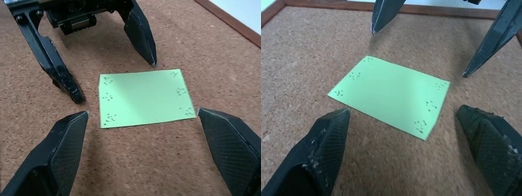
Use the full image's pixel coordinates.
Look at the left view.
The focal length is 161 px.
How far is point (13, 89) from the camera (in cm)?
13.2
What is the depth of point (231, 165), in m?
0.07
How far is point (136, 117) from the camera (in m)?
0.12
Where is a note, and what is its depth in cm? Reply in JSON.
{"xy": [144, 98], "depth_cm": 13.2}
